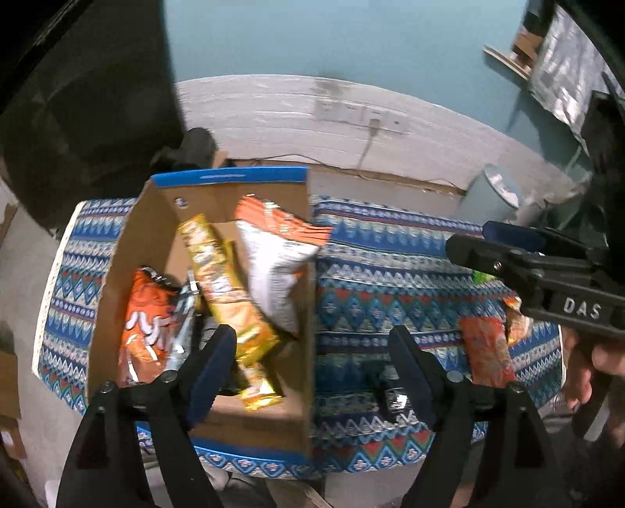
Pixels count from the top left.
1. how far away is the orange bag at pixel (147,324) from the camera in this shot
0.212 m
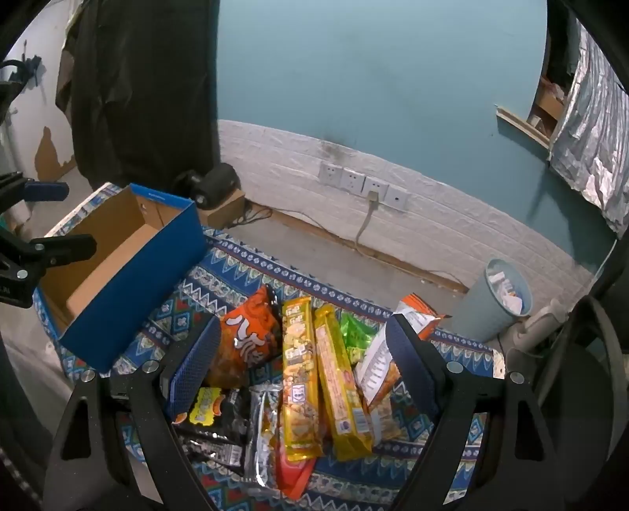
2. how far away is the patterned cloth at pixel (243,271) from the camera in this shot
0.413 m
